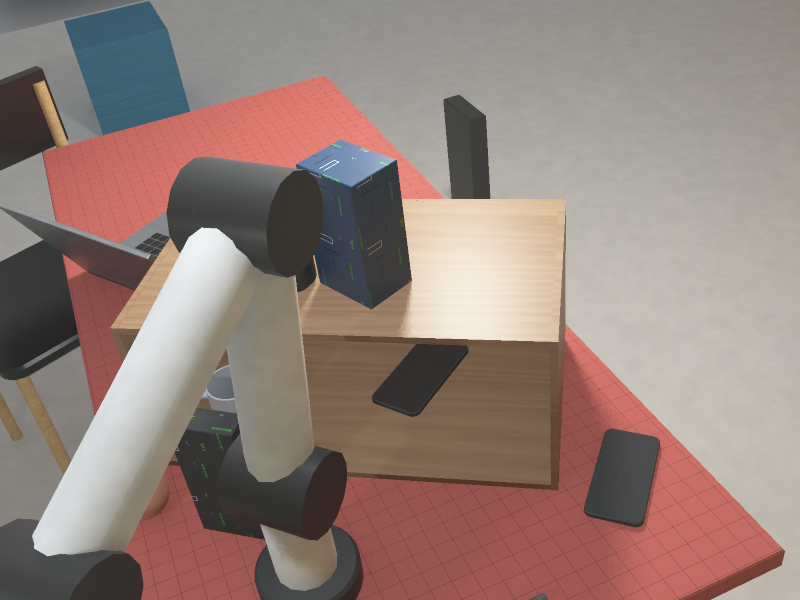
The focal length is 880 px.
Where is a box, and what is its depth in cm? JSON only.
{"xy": [360, 223], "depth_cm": 93.8}
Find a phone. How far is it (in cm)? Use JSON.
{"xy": [419, 377], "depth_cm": 123.3}
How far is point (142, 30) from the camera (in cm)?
347.5
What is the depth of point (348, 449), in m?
1.151
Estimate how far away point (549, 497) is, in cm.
106.5
